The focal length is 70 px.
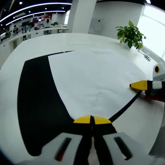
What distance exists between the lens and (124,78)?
0.207 m

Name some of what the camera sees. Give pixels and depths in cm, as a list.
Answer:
- potted plant (130,34): 56.2 cm
- black cover (38,103): 12.6 cm

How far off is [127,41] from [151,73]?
0.503 m

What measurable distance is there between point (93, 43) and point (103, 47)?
8.9 centimetres

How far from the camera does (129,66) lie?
28.4cm

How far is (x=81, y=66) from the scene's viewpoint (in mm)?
227

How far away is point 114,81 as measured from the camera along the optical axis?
19.0cm

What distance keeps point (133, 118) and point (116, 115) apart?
4.8 centimetres

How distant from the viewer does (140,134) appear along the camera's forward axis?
0.088 m

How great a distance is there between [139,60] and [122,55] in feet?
0.664

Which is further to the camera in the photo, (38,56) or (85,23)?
(85,23)

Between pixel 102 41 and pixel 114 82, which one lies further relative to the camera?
pixel 102 41

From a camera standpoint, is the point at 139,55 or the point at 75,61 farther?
the point at 139,55

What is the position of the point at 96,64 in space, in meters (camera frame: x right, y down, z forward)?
(0.047, -0.065, 0.246)

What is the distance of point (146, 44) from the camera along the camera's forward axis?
4.444ft

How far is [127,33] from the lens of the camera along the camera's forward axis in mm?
572

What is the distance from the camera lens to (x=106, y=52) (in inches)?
13.87

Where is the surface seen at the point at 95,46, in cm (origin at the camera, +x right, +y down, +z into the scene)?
(7.7, -23.4, 43.1)
